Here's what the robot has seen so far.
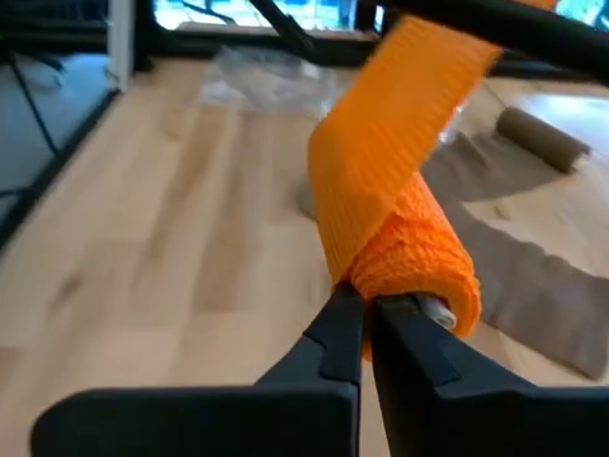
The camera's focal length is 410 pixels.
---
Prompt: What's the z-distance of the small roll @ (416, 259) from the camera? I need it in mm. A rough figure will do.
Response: 95 mm

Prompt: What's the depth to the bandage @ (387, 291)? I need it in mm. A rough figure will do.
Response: 95 mm

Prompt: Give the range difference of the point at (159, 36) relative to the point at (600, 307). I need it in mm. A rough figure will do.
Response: 290 mm

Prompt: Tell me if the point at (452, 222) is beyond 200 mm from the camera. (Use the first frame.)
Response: yes

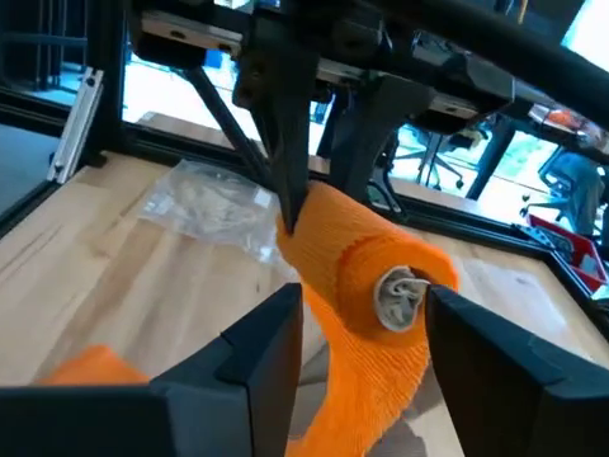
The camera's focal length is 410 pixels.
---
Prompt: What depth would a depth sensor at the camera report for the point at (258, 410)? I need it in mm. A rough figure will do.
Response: 65 mm

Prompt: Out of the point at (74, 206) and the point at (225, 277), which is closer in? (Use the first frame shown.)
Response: the point at (225, 277)

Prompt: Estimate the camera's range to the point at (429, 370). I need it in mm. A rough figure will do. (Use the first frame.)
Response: 61 mm

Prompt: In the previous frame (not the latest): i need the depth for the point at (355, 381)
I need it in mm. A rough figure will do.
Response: 60 mm

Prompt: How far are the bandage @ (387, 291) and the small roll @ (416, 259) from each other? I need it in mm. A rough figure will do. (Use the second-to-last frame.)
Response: 10 mm

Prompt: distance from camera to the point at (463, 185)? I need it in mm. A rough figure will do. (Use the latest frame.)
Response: 2876 mm

